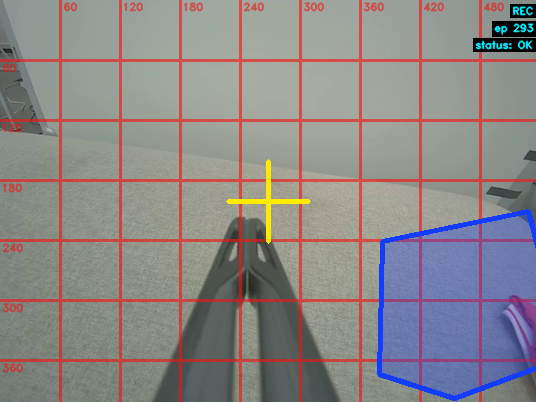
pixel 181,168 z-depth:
38cm
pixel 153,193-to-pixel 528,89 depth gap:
15cm
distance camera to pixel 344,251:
29cm
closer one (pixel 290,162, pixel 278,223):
pixel 278,223
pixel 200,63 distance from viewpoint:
52cm
